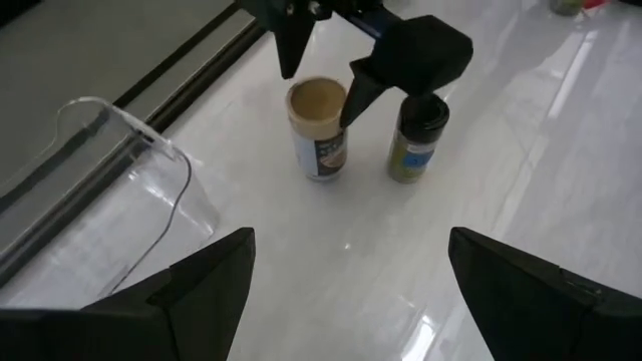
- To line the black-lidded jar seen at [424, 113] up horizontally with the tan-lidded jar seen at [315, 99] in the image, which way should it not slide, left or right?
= right
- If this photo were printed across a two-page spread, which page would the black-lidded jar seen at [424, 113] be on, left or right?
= right
